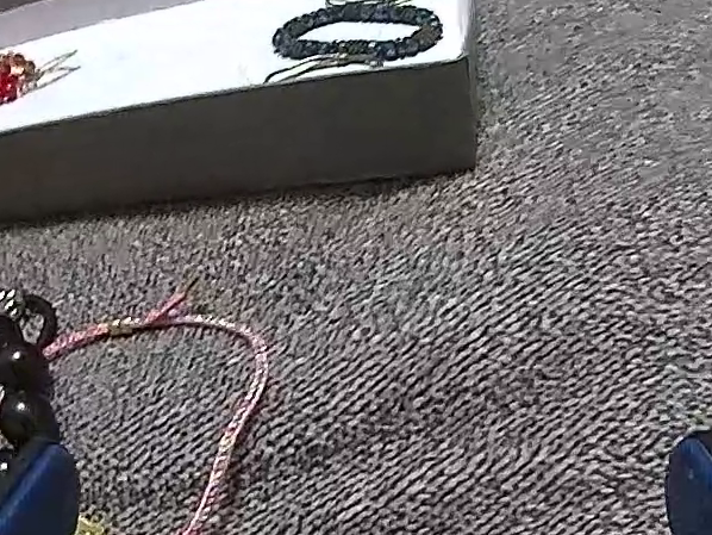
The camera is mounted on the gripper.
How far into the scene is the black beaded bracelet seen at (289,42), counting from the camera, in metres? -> 0.292
